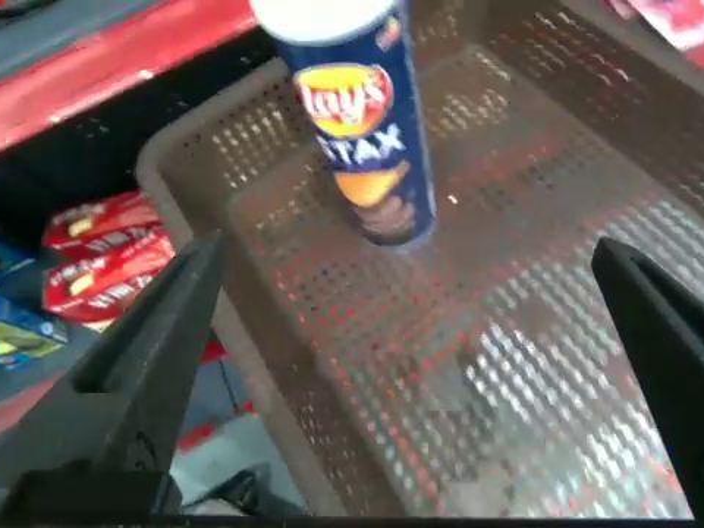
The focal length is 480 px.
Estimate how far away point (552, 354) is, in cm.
34.4
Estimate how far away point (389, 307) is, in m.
0.380
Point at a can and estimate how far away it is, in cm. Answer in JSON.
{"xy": [343, 41], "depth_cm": 21.3}
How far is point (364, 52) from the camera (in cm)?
22.0
